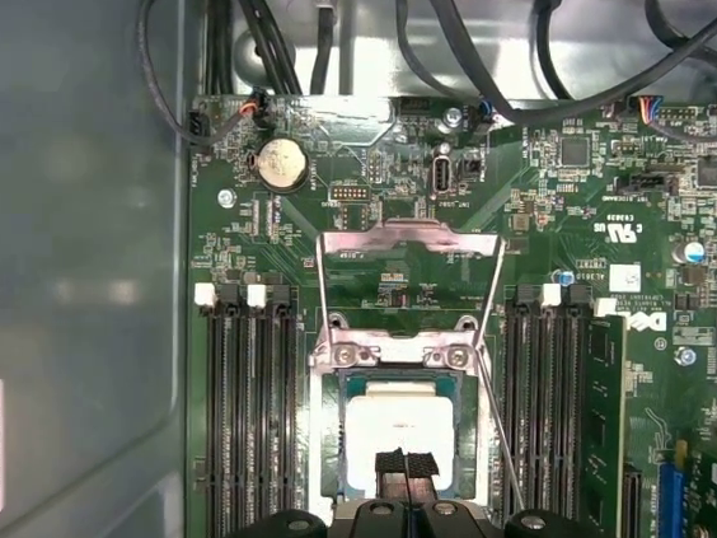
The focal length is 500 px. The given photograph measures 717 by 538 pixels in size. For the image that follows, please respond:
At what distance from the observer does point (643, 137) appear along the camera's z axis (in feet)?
0.696

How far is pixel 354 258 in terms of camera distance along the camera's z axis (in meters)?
0.216

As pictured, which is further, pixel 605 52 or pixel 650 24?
pixel 605 52

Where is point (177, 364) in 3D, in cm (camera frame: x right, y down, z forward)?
(-7.6, 4.0, 21.2)

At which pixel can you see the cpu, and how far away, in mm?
(401, 433), 206 mm

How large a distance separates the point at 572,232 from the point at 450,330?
67mm

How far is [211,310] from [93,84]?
9.0 centimetres

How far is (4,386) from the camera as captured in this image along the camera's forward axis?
11.8cm

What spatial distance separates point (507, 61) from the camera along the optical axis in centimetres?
22.8

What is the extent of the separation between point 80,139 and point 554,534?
15.8cm

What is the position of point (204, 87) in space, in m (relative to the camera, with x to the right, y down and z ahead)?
(-0.070, -0.083, 0.233)

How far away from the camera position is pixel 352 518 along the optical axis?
4.40 inches

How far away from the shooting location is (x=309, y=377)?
0.705 ft

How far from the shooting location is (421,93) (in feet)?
0.748

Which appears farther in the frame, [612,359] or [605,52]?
[605,52]

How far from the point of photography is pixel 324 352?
213 millimetres

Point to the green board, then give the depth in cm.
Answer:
(289, 237), 21.8 cm

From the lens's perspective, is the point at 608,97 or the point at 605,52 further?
the point at 605,52

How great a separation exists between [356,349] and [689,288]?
0.479 feet
